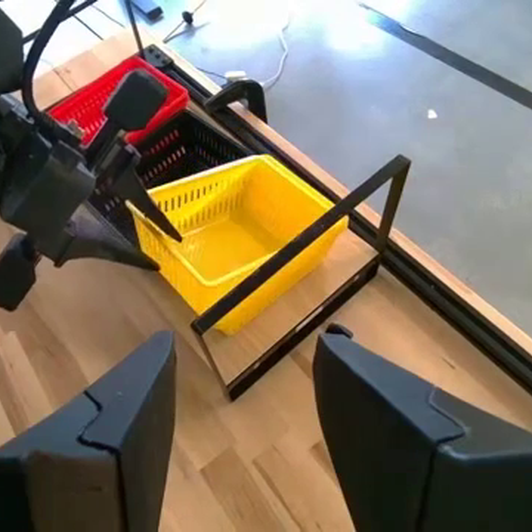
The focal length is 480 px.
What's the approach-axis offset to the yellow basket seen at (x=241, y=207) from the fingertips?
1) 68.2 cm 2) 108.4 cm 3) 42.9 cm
3) 42.9 cm
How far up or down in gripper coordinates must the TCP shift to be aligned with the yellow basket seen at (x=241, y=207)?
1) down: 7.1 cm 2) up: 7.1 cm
1) down: 7.1 cm
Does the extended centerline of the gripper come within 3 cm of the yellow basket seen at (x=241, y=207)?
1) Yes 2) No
2) No
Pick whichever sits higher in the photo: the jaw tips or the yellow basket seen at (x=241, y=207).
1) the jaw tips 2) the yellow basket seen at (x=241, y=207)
2) the yellow basket seen at (x=241, y=207)
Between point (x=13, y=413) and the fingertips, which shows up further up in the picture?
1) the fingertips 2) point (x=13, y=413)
1) the fingertips
